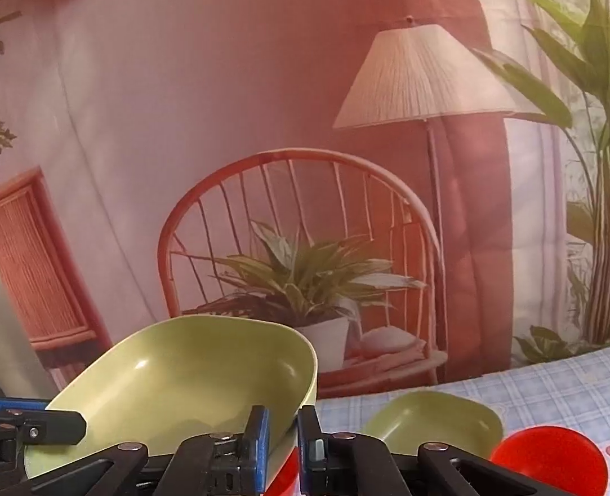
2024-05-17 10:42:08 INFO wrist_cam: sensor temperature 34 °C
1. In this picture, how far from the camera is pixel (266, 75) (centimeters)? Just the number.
50.5
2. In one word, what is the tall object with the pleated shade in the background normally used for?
Lighting
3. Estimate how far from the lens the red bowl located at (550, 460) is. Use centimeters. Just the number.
31.9
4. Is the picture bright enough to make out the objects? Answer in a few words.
Yes, it is well lit
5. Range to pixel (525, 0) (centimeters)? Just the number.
44.1
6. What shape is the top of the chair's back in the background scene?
The top of the chair's back is a rounded arch.
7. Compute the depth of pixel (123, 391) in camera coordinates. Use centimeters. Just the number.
20.9
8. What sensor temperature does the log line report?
34 °C
